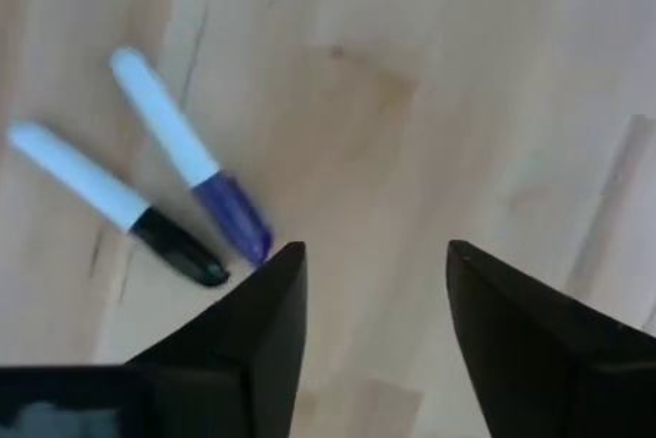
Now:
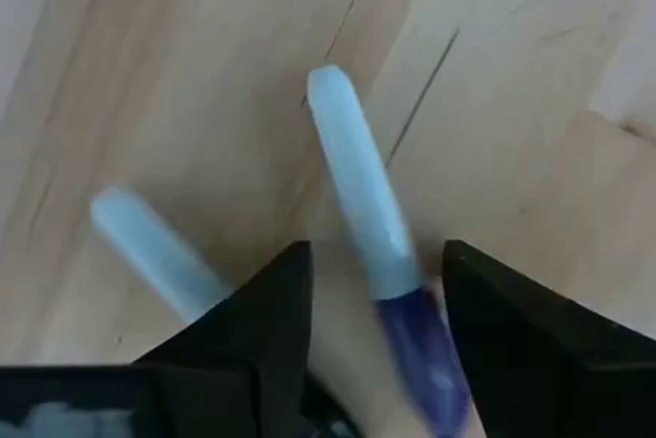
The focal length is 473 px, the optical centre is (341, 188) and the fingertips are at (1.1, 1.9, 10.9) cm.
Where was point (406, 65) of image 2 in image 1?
[180, 35]
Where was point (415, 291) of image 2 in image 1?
[214, 177]
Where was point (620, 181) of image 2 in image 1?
[337, 89]
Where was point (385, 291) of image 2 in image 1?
[198, 179]
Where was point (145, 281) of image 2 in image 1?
[58, 179]
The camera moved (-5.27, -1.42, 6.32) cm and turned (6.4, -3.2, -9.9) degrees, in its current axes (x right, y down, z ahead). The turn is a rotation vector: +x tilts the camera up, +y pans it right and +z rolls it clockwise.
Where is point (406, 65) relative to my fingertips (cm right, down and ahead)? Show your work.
Match in image 1: (180, 35)
Lens distortion: small
Without the rotation = (180, 35) rotated by (-6.4, 3.2, 9.9) degrees = (236, 71)
Shift in x = 236 − 406 = -170 px
Pixels from centre = 236 − 341 = -105 px
Depth = (focal length × move right − pixels from centre × move ahead) / shift = (473 × (-5.27) − (-105) × 6.32) / (-170) = (-2492.71 − (-663.6)) / (-170) = -1829.11 / (-170) = 10.8 cm
Right of the camera = (x − centre x) × depth / focal length = (406 − 341) × 10.8 / 473 = 1.5 cm
Down from the camera = (y − centre y) × depth / focal length = (65 − 188) × 10.8 / 473 = -2.8 cm
Offset = (right, down, depth) − fingertips = (1.5, -2.8, 10.8) − (1.1, 1.9, 10.9) = (0.4, -4.7, -0.1) cm
Between the fingers? no
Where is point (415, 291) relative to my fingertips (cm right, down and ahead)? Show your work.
Match in image 1: (214, 177)
Lens distortion: small
Without the rotation = (214, 177) rotated by (-6.4, 3.2, 9.9) degrees = (241, 210)
Shift in x = 241 − 415 = -174 px
Pixels from centre = 241 − 341 = -100 px
Depth = (focal length × move right − pixels from centre × move ahead) / shift = (473 × (-5.27) − (-100) × 6.32) / (-174) = (-2492.71 − (-632)) / (-174) = -1860.71 / (-174) = 10.7 cm
Right of the camera = (x − centre x) × depth / focal length = (415 − 341) × 10.7 / 473 = 1.7 cm
Down from the camera = (y − centre y) × depth / focal length = (291 − 188) × 10.7 / 473 = 2.3 cm
Offset = (right, down, depth) − fingertips = (1.7, 2.3, 10.7) − (1.1, 1.9, 10.9) = (0.6, 0.4, -0.2) cm
Between the fingers? yes
